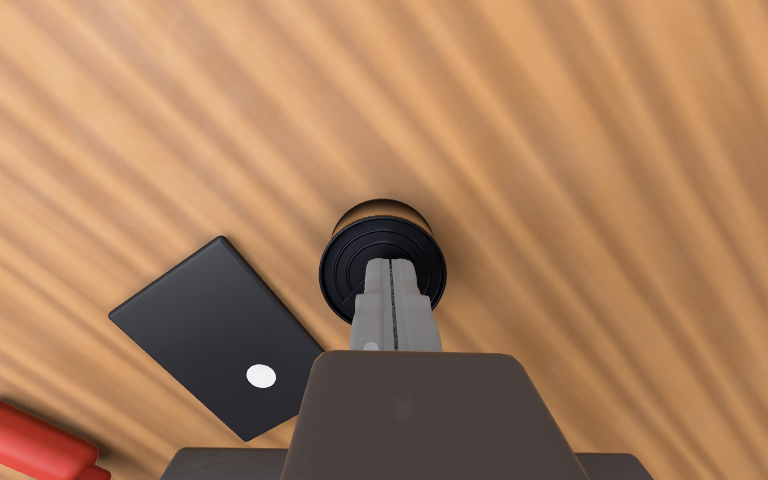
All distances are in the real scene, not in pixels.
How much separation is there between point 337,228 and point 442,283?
0.069 metres

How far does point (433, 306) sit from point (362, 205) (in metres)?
0.076

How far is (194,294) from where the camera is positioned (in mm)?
224

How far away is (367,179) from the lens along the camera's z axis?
0.207 metres

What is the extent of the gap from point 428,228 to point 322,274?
69mm

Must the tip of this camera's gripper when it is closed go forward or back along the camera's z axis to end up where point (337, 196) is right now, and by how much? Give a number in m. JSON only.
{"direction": "forward", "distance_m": 0.043}

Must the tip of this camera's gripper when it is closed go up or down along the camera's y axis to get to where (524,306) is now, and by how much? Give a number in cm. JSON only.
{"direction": "down", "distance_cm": 3.2}

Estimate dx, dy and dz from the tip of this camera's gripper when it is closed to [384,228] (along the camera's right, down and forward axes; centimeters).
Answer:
(-0.3, -2.4, 0.7)

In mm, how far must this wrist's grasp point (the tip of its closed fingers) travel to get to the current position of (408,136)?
87

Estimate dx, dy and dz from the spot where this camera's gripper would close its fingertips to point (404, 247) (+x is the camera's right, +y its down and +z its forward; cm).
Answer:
(0.8, -1.3, 1.1)

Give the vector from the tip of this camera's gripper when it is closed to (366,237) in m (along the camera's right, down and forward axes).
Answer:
(-0.012, -0.019, 0.009)

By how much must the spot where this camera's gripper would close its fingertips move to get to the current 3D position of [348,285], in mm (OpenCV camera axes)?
(-23, 9, 18)

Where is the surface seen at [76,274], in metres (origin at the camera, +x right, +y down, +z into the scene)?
(-0.215, 0.024, 0.227)

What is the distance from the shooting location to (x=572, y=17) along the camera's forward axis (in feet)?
0.586

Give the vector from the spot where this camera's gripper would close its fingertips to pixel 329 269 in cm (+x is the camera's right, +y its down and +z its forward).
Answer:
(-3.4, -0.1, 1.5)

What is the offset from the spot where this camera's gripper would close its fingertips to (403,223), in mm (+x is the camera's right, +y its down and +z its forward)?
(8, -26, 6)

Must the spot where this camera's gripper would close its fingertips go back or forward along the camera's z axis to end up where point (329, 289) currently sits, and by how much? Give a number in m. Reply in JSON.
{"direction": "forward", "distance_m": 0.019}

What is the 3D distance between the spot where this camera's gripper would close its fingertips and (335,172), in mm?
78

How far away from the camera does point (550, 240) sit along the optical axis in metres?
0.222

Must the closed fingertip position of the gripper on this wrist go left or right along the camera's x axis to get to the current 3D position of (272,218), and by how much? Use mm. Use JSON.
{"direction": "left", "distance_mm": 77}
